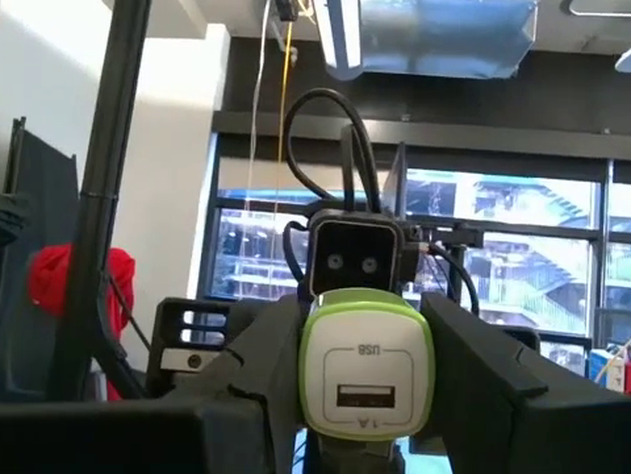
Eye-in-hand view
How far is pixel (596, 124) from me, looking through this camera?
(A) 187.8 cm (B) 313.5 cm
(B)
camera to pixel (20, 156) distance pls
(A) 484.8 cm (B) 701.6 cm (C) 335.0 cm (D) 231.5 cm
(D)
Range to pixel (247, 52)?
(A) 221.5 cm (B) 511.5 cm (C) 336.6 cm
(C)
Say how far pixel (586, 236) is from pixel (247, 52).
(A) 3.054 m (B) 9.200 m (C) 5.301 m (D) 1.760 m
(A)
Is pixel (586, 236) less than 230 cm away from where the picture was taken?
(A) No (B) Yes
(A)
